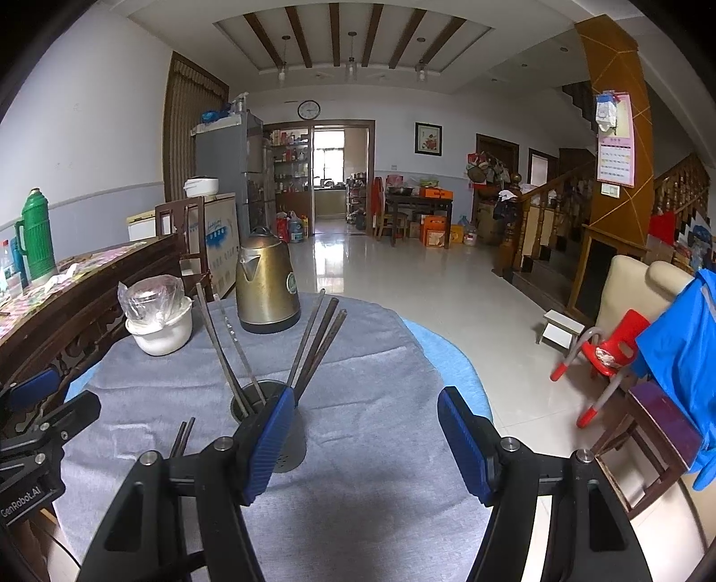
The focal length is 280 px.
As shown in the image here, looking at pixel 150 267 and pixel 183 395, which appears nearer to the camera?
pixel 183 395

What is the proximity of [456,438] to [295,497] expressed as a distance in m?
0.267

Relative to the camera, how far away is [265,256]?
540mm

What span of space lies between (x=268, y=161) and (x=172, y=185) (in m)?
1.692

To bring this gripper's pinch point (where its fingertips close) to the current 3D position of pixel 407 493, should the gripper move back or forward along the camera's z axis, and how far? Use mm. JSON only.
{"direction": "forward", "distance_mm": 145}

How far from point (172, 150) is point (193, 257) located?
1523 millimetres

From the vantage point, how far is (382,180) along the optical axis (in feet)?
13.172

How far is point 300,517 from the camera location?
0.797 feet

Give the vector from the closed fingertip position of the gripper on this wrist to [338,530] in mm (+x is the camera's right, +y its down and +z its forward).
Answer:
(-26, 197, 103)

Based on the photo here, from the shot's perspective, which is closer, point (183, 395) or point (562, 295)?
point (183, 395)

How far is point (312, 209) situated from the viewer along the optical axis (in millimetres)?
4265

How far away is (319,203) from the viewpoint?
4578 mm

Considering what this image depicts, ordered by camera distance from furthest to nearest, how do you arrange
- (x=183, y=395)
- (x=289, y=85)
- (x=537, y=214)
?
(x=289, y=85) → (x=537, y=214) → (x=183, y=395)

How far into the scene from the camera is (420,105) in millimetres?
3476

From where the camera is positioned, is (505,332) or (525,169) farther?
(525,169)

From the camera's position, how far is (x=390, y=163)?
396.6cm

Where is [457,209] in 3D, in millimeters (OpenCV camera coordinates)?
(1641, -1841, 4318)

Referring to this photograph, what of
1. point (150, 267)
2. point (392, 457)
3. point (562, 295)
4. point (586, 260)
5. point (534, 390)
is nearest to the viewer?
point (392, 457)

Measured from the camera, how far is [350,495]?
27.2 centimetres

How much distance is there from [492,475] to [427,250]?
3804 millimetres

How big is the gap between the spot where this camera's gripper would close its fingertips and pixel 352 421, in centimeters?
28.0

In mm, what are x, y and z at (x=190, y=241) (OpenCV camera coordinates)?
(-1046, -450, 1403)

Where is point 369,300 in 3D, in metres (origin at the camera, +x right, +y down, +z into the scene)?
(0.061, -0.124, 2.194)

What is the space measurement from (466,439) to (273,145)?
4.600 metres

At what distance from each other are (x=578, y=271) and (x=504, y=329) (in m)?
0.756

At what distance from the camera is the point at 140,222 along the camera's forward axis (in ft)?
4.249

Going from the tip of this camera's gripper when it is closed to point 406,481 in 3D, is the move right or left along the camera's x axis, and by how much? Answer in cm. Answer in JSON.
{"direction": "right", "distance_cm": 5.3}
